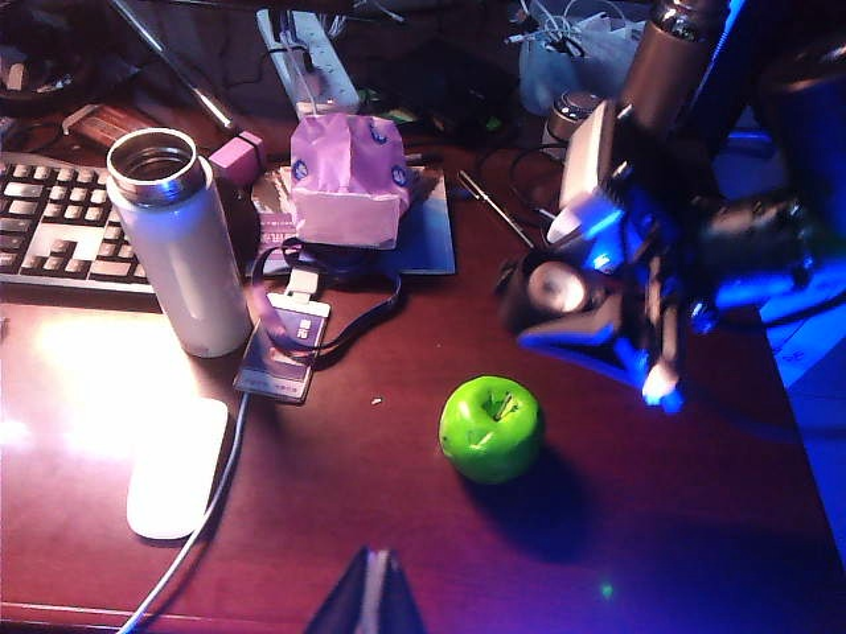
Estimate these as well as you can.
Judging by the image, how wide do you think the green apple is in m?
0.079
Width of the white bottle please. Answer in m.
0.068
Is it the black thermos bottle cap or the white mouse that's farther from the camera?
white mouse
